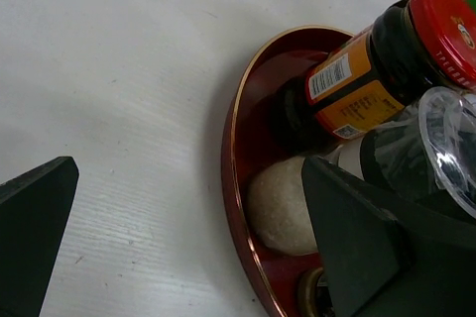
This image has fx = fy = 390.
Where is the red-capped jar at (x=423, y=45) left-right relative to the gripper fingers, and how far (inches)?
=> right: 4.7in
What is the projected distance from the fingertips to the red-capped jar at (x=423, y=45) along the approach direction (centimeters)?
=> 7.4cm
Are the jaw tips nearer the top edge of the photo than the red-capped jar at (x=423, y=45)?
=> no
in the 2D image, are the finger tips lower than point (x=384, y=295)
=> no
